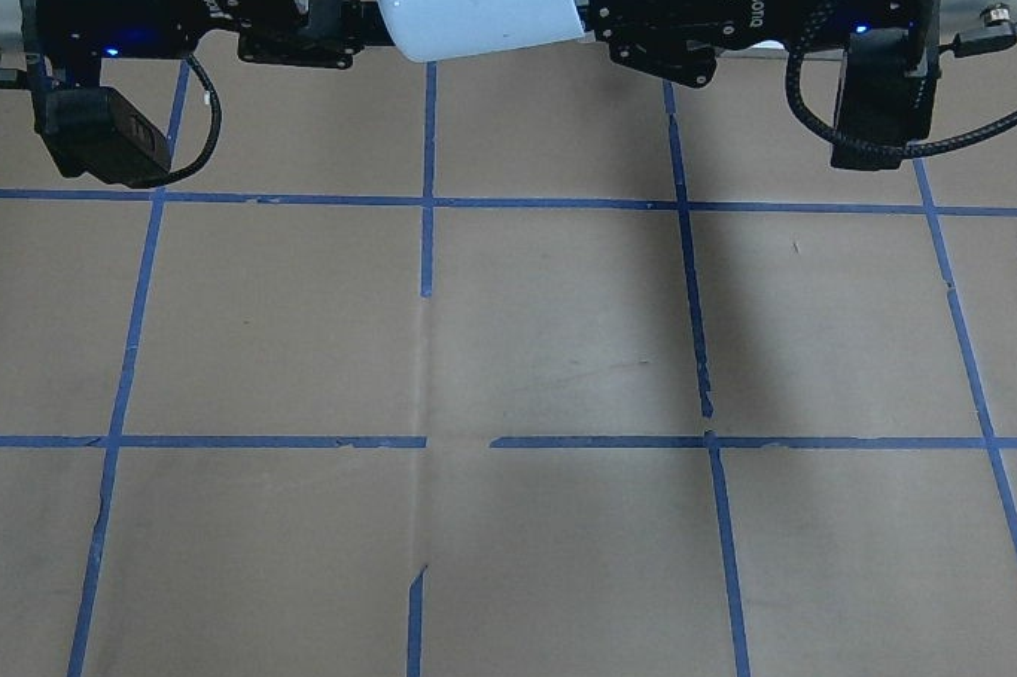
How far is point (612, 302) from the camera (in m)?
0.927
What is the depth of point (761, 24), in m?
0.502
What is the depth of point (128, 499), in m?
0.816
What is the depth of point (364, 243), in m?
0.947
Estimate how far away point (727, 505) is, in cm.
83.7
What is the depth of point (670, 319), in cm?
92.1
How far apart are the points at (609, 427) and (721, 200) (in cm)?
26.3
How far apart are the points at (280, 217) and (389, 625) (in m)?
0.380
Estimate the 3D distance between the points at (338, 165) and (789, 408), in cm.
46.8
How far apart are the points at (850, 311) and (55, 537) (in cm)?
69.2
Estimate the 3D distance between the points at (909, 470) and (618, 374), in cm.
25.2
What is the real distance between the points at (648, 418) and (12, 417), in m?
0.521
